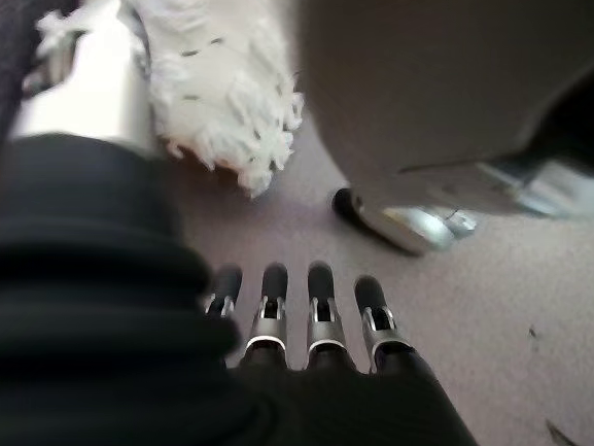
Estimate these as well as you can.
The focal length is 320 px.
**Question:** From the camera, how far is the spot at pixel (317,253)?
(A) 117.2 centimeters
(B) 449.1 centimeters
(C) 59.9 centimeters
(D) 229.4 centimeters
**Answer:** (C) 59.9 centimeters

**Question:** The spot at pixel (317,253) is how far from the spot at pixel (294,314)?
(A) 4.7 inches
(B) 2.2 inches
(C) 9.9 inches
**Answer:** (A) 4.7 inches

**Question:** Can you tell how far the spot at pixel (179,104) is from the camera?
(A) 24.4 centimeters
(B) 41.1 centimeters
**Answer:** (B) 41.1 centimeters

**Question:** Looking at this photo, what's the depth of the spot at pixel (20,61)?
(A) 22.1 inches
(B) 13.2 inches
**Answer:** (B) 13.2 inches

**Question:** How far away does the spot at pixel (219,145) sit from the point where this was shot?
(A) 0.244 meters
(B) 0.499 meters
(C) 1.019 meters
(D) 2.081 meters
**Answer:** (B) 0.499 meters

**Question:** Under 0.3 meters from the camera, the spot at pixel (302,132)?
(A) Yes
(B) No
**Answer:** (B) No

